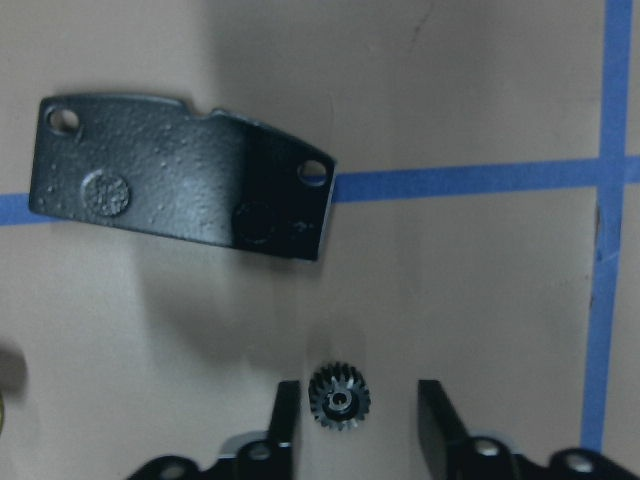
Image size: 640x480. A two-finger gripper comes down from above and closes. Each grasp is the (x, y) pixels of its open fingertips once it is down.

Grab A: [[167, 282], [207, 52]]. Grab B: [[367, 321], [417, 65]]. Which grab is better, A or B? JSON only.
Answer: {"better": "A", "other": "misses"}

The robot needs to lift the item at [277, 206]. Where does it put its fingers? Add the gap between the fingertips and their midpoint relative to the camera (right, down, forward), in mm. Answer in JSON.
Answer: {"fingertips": [[176, 269], [206, 70]], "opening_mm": 65, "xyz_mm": [-43, -22, 150]}

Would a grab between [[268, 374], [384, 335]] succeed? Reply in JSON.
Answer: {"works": false, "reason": "slips"}

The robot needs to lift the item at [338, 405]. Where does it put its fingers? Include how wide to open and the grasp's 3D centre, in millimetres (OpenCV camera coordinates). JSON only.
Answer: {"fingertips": [[280, 411], [394, 377]], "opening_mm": 44, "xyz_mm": [6, 57, 172]}

